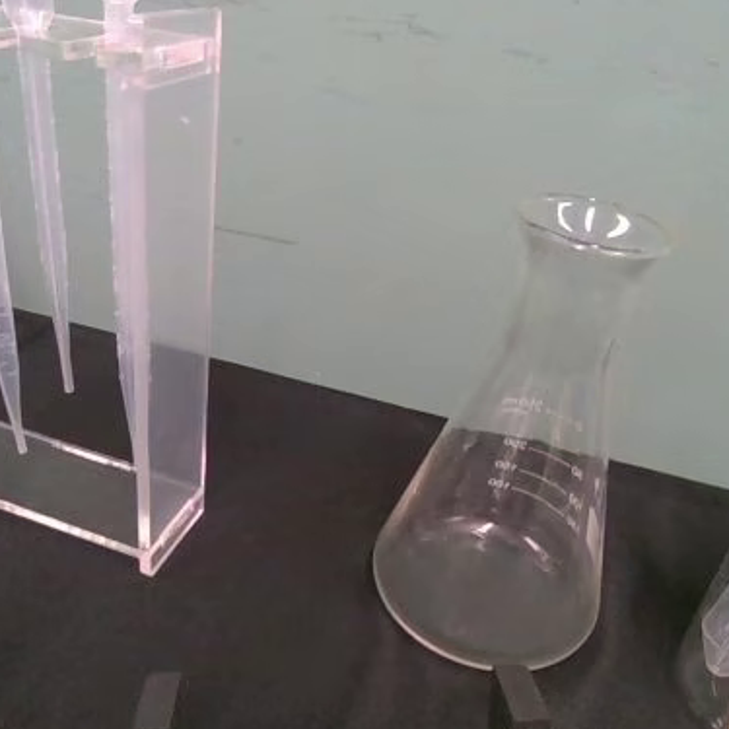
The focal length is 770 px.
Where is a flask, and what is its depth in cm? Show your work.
Pixel: (508, 514)
Edges: (471, 666), (558, 196)
Span in pixels = √((558 − 471)² + (666 − 196)²) = 478 px
Actual span ≈ 15.7 cm
Depth = focal length × actual span ÷ span in pixels = 770 × 15.7 ÷ 478 = 25.3 cm
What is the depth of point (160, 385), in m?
0.253
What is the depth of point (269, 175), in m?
0.643
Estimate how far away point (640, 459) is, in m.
0.644
